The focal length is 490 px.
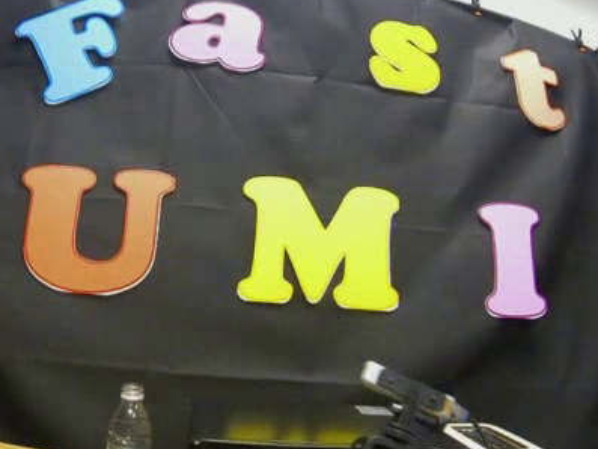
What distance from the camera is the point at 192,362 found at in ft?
2.693

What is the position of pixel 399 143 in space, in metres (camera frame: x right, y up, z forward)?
(0.232, 0.210, 1.061)

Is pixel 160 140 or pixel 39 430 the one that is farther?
pixel 160 140

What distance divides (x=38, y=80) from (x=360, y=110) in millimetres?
705

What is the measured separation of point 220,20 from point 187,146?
15.76 inches

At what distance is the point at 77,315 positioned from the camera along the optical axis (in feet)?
2.619

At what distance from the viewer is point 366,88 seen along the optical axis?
3.543 ft

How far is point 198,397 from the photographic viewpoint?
2.632ft

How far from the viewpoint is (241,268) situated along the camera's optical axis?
894 mm

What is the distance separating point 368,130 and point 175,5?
55.5 centimetres

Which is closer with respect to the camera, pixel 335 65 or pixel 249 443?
pixel 249 443

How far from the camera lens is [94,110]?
0.924 m

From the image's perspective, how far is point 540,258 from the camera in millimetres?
1010

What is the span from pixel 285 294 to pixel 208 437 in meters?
0.498

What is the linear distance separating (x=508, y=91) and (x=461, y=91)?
5.38 inches

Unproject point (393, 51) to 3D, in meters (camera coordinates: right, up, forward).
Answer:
(0.261, 0.496, 1.135)

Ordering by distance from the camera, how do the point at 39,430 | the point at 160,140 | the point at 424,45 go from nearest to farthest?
the point at 39,430, the point at 160,140, the point at 424,45

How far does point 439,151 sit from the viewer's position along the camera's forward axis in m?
1.088

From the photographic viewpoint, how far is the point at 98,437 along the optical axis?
0.742 metres

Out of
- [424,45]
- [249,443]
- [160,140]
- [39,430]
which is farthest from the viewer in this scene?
[424,45]

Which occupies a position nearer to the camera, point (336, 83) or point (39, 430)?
point (39, 430)

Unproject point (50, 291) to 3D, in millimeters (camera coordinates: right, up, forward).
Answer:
(-457, -130, 797)

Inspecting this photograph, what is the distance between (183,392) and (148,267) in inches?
10.73
